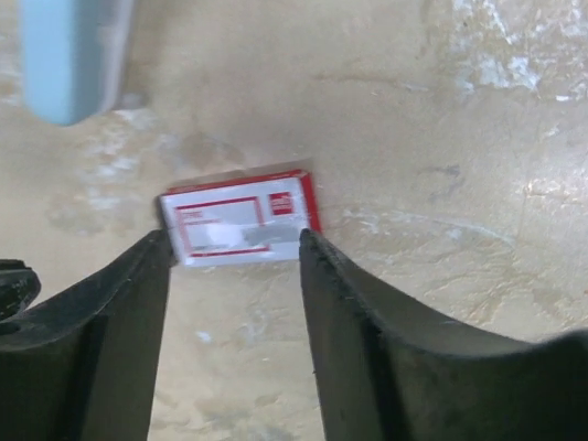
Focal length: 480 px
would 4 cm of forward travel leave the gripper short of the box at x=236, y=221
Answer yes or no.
Yes.
